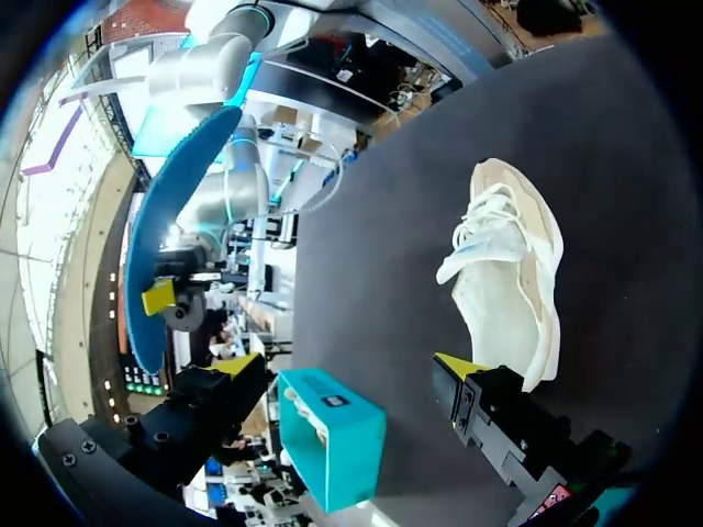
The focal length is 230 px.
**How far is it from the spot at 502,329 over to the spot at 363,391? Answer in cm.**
38.7 cm

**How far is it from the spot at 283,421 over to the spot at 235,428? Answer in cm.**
75.1 cm

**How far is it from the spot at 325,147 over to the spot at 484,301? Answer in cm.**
211.1 cm

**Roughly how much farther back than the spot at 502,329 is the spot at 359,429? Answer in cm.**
16.2 cm

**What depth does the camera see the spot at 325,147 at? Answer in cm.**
194.5 cm

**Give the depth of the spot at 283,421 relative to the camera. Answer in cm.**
64.3 cm

